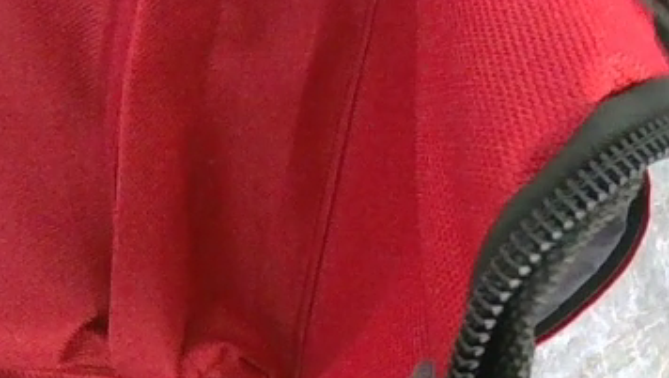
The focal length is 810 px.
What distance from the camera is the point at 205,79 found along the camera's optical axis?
29.1 centimetres

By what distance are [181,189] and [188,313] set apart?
4.3 cm

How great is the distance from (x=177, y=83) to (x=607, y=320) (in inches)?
15.42

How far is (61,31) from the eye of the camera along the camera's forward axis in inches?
11.27

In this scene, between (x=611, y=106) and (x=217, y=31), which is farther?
(x=217, y=31)

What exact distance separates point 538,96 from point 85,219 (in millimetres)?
203

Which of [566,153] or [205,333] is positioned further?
[205,333]

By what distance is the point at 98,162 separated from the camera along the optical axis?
0.289 m

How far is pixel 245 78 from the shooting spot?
0.295 m

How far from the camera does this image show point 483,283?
4.09 inches

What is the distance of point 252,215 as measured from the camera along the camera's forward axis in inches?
11.73

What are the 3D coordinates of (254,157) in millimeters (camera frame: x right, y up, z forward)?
(-27, 10, 297)

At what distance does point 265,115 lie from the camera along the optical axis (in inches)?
11.65

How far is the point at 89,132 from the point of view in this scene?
28.9cm

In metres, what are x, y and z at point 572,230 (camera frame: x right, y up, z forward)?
(0.031, -0.005, 0.104)

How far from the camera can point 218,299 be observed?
299 millimetres

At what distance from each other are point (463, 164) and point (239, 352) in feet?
0.616

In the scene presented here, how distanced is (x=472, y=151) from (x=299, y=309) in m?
0.183

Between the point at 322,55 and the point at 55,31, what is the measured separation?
0.085 m

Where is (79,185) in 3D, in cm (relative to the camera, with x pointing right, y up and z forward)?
(-8.2, 0.0, 28.8)
